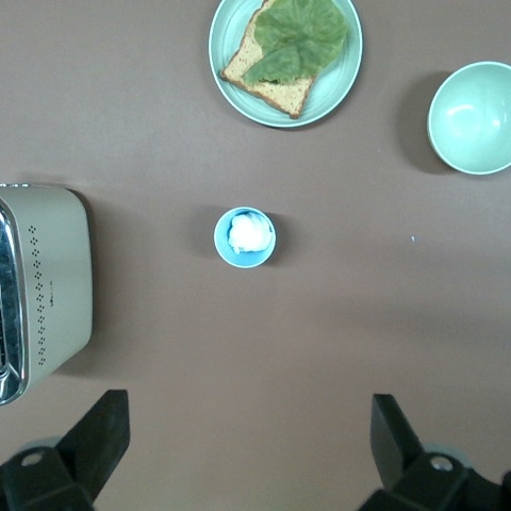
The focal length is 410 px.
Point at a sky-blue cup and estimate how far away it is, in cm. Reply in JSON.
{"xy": [246, 260], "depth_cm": 56.0}
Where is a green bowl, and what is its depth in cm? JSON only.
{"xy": [482, 119], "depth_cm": 54.5}
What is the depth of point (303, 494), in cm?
66.6
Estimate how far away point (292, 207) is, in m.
0.591
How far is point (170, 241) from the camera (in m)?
0.605
